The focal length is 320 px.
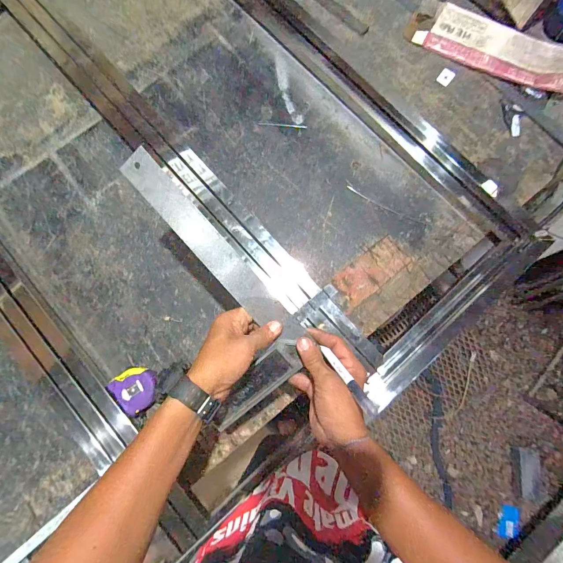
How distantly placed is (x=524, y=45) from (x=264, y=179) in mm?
592

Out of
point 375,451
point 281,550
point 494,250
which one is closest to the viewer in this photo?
point 281,550

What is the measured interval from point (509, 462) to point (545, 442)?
163 millimetres

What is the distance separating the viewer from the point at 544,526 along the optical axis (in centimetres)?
116.0

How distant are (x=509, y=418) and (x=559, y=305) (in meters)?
0.483

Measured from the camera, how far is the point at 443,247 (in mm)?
608

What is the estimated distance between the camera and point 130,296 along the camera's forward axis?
0.602 m

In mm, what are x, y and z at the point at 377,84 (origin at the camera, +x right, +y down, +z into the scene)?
(202, -414, 673)

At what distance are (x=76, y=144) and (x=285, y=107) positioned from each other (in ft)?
1.444

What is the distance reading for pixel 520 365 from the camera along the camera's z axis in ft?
4.285

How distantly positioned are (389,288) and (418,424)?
961 millimetres

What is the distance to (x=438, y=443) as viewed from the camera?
127.3 centimetres

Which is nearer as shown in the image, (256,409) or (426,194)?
(256,409)

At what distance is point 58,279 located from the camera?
1.988ft

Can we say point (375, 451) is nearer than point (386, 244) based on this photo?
Yes

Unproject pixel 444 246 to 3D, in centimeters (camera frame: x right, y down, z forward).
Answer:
(30.9, -6.7, 60.9)

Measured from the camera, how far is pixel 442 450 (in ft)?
4.162

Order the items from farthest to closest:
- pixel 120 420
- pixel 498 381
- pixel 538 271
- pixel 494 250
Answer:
pixel 498 381 > pixel 538 271 > pixel 494 250 > pixel 120 420

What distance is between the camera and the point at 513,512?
1224 millimetres

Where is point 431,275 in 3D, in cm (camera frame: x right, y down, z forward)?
(28.3, -1.0, 60.2)

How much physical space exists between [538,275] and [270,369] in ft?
3.998

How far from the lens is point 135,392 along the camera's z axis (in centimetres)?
53.5

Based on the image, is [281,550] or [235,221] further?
[235,221]
